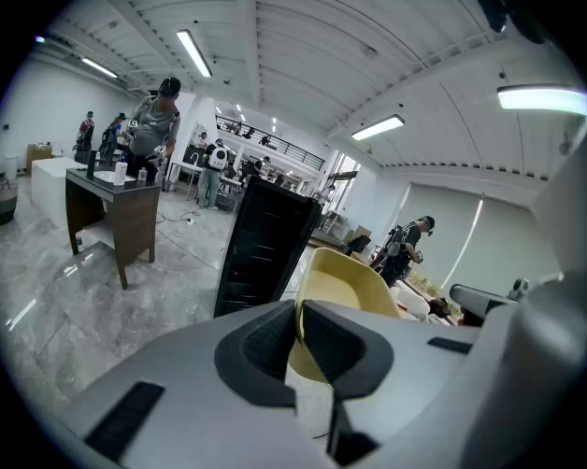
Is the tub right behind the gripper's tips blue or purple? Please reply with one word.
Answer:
Yellow
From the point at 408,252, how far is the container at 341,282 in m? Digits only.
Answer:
2.01
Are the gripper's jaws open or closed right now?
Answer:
The gripper's jaws look closed, or nearly so, at their tips.
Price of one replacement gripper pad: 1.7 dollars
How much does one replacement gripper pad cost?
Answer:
1.7 dollars
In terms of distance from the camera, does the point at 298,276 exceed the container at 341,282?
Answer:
yes
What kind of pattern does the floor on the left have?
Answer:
Grey marble-like veining
